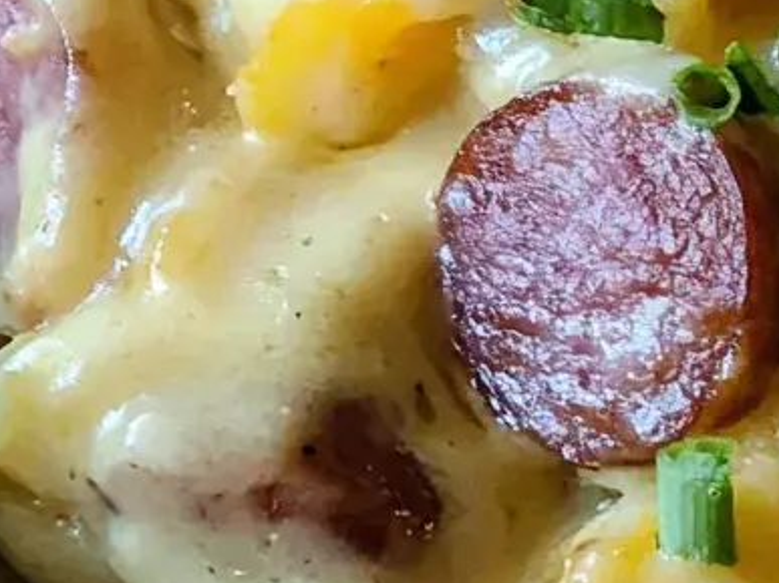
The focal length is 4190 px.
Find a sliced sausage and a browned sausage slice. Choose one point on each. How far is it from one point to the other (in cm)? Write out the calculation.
Sliced sausage: at (25, 119), depth: about 33.4 cm
Browned sausage slice: at (612, 272), depth: about 31.9 cm
Gap in the image plane: about 4.9 cm
Depth gap = 33.4 - 31.9 = 1.5 cm
Straight-line distance = sqrt(gap in the image plane^2 + depth gap^2) = sqrt(4.9^2 + 1.5^2) = 5.1 cm
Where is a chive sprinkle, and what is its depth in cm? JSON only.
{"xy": [695, 503], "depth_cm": 30.9}
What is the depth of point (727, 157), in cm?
31.8
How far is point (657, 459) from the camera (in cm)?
31.6
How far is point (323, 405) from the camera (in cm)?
31.7
